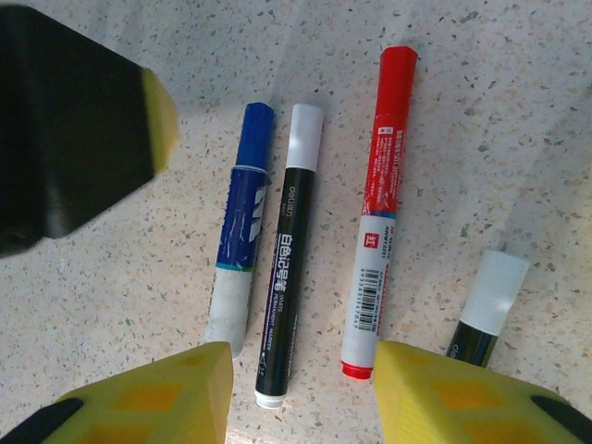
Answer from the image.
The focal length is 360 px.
The TCP, moving up or down in the tool frame to center on the red marker near (398, 60), needs to go 67 mm up.
Right now, the blue marker near (237, 250) is 91 mm from the gripper tips.
The sideways correction needed to align the end effector with the red marker near (398, 60) is 42 mm to the right.
